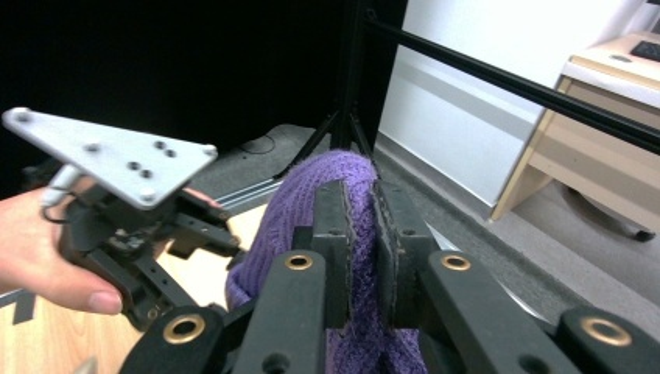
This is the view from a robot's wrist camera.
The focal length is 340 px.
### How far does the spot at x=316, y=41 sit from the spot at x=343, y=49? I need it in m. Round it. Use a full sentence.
Measured point to point, the spot at x=343, y=49 and the spot at x=316, y=41 are 0.4 m apart.

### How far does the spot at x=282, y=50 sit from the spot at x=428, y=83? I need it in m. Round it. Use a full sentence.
Measured point to point, the spot at x=428, y=83 and the spot at x=282, y=50 are 0.7 m apart.

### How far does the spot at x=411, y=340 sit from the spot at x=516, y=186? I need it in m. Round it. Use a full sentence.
Measured point to point, the spot at x=516, y=186 and the spot at x=411, y=340 are 1.5 m apart.

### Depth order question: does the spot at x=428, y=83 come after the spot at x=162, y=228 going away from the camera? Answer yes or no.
yes

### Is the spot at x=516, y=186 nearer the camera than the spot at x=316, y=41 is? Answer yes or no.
yes

